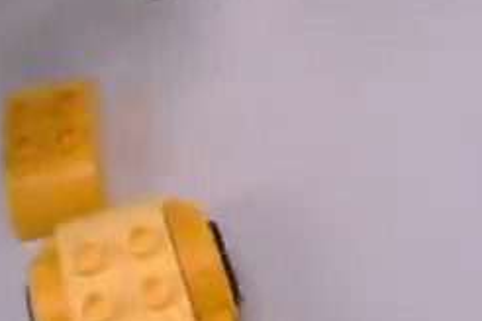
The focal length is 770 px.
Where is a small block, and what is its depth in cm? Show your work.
Position in the image: (55, 155)
Opposite edges: (2, 164), (101, 155)
Size in pixels = sqrt((101 - 2)^2 + (164 - 155)^2) = 99 px
True size: about 3.5 cm
Depth = focal length * true size / size in pixels = 770 * 3.5 / 99 = 27.2 cm
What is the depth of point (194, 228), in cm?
22.1
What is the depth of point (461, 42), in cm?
29.5
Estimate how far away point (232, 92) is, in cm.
29.6
